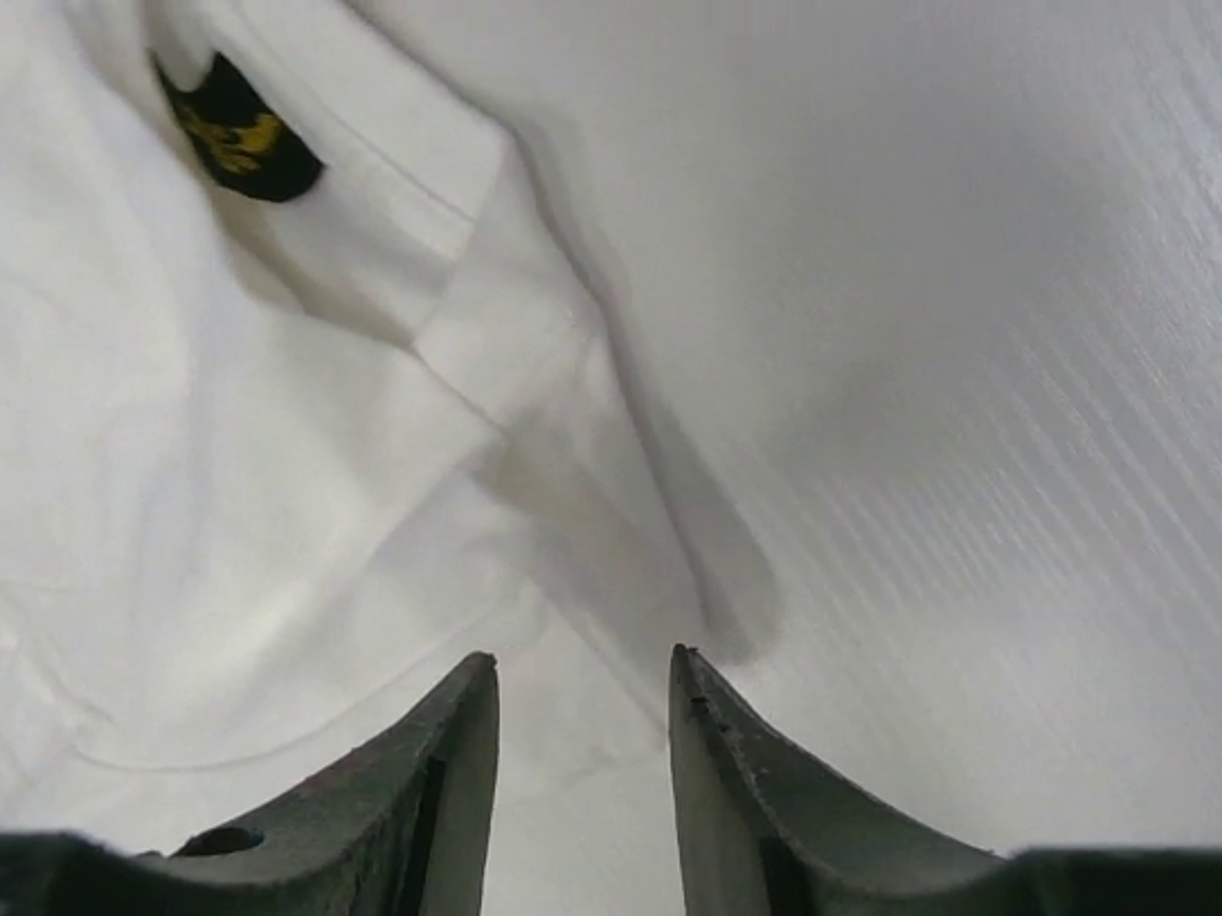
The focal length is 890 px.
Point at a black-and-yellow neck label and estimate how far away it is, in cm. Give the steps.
Position in the image: (237, 133)
Endpoints: (195, 153), (259, 96)
Size in the image = √((259 - 195)² + (153 - 96)²) = 86 px
True size ≈ 2.0 cm
Depth = focal length × true size / size in the image = 890 × 2.0 / 86 = 20.7 cm
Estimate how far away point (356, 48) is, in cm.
17.8
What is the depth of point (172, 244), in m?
0.220
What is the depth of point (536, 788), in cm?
23.1
